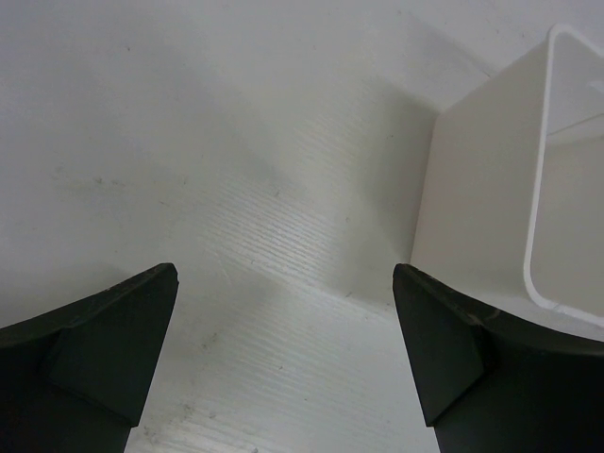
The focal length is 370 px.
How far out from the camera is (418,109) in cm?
25.8

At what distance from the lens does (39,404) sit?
73mm

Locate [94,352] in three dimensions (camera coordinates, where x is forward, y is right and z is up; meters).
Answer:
(0.092, -0.053, -0.030)

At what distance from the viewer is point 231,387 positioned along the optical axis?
0.627ft

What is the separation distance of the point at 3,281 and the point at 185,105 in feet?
0.387

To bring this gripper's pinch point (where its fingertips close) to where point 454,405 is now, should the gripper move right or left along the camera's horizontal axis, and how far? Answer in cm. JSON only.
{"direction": "right", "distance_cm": 4.4}

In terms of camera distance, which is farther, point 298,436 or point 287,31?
point 287,31

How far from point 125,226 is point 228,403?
10.4cm

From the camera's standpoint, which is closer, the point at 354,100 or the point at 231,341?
the point at 231,341

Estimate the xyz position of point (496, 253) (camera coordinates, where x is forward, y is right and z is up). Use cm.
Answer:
(17.0, 8.9, -1.0)

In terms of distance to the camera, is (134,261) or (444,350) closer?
(444,350)

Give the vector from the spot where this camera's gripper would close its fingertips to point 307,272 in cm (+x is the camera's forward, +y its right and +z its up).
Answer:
(6.4, 0.8, -0.7)

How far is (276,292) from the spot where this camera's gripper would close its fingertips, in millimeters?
59

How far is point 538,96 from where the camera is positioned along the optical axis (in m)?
0.173

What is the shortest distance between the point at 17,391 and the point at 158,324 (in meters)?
0.065

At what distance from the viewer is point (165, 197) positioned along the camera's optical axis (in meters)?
0.188

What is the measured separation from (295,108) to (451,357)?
0.561 ft

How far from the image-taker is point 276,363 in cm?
20.2

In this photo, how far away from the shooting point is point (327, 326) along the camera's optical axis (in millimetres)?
215

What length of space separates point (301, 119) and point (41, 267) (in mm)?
155

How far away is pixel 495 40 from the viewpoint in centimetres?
29.8

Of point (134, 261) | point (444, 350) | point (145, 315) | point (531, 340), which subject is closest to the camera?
point (531, 340)

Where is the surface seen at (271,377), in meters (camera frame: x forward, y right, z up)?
(0.200, -0.018, -0.079)

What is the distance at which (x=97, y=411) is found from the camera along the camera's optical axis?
9.4 centimetres

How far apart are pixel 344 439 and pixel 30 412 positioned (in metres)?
0.183

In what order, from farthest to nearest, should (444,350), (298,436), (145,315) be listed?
(298,436) → (145,315) → (444,350)

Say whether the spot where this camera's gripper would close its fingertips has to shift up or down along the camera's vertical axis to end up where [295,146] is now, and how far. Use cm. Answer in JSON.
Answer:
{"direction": "up", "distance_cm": 6.7}
